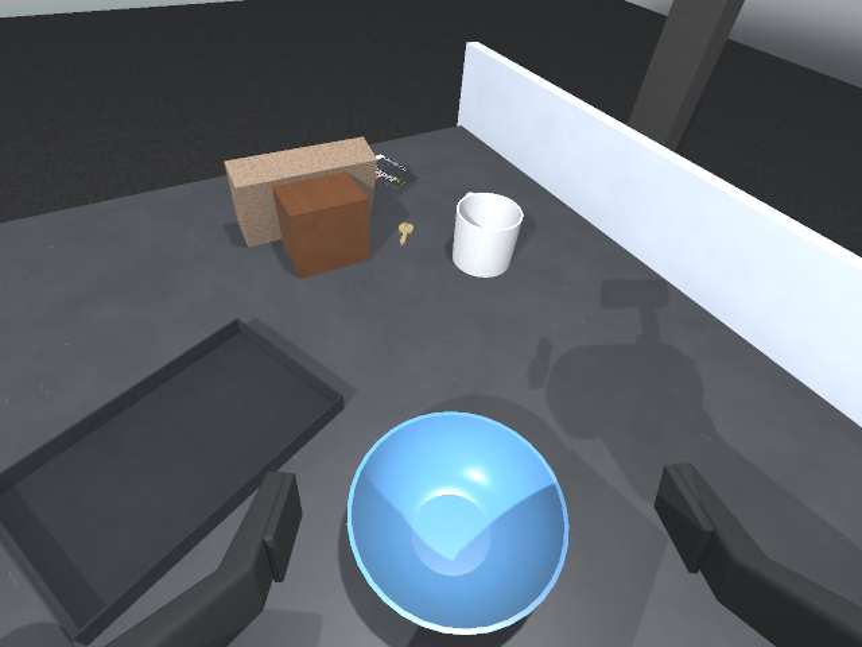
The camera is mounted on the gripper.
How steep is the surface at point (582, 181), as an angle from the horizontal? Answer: 90 deg
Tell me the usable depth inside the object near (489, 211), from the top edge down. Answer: 6.4 cm
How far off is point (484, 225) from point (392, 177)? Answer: 19.0 cm
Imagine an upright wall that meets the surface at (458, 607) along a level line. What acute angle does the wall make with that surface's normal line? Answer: 46 deg
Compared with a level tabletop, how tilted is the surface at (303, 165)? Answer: 12 deg
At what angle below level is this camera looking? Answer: 47 deg
